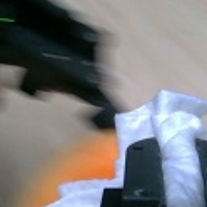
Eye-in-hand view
Which has the larger depth value, the wipe at (x=164, y=112) or the surface at (x=192, y=22)? -> The surface at (x=192, y=22).
In terms of distance to the camera, which is greater: the surface at (x=149, y=182) or the surface at (x=15, y=44)? -> The surface at (x=15, y=44).
I want the one farther from the camera, the surface at (x=179, y=84) or the surface at (x=192, y=39). -> The surface at (x=192, y=39).
Say the depth of the surface at (x=35, y=0). -> 181 millimeters.
Let me know the depth of the surface at (x=181, y=52). -> 398 millimeters.
